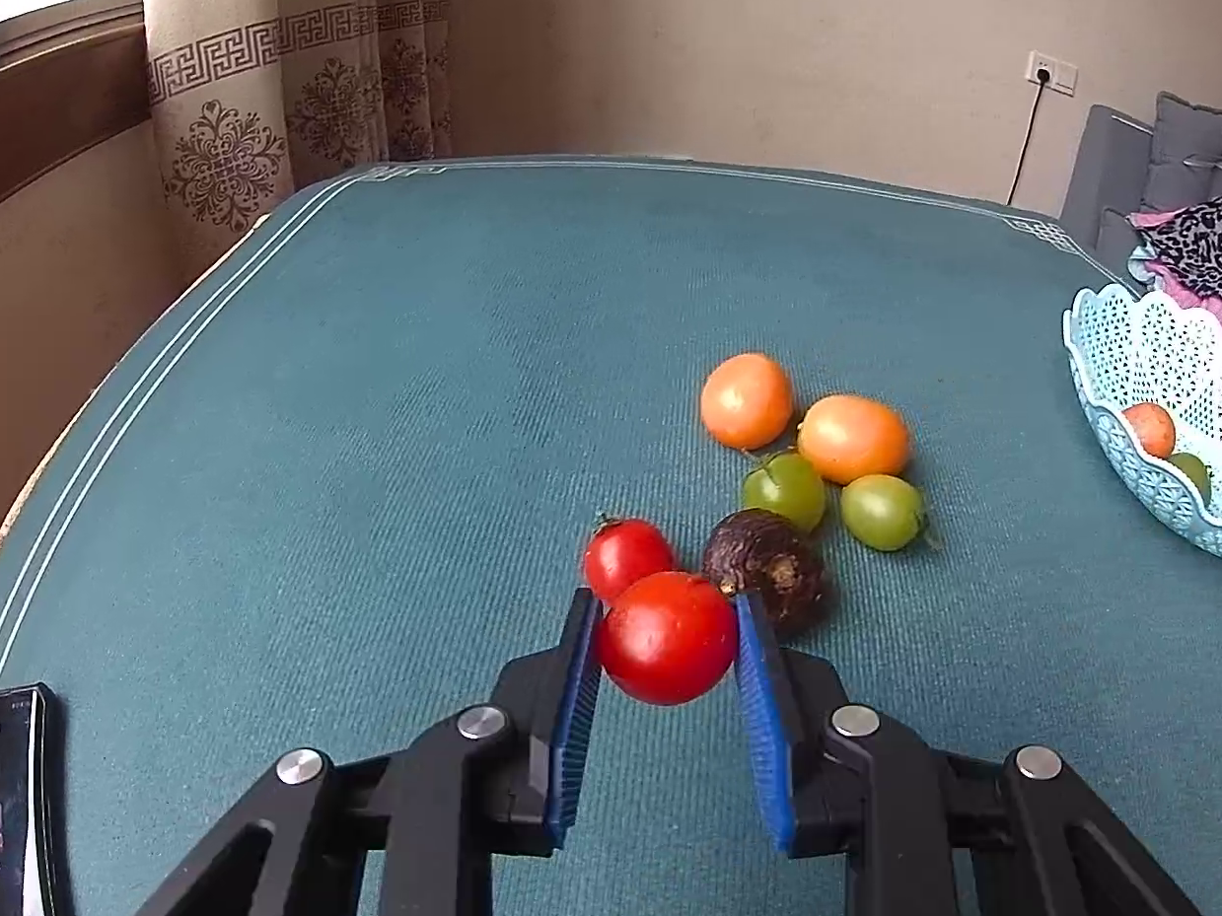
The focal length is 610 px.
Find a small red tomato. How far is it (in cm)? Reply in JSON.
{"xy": [626, 556], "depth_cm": 18.3}
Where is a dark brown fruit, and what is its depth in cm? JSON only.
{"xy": [766, 571], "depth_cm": 18.1}
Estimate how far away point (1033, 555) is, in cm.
21.7
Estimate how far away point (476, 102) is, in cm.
123.6
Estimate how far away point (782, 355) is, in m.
0.30
